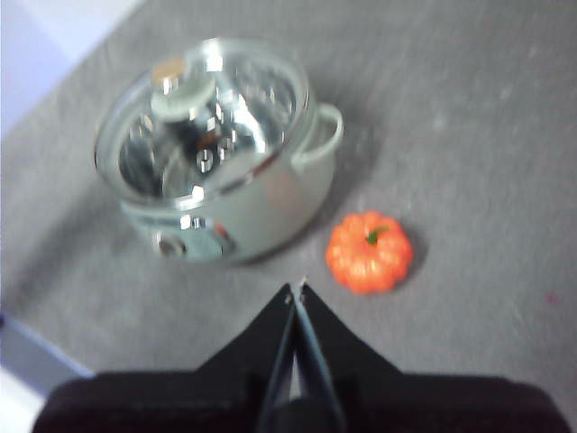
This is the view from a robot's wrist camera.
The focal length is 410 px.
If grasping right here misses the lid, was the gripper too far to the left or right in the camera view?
right

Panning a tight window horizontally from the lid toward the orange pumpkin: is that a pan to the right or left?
right

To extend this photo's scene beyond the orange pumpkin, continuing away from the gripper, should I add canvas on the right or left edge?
right

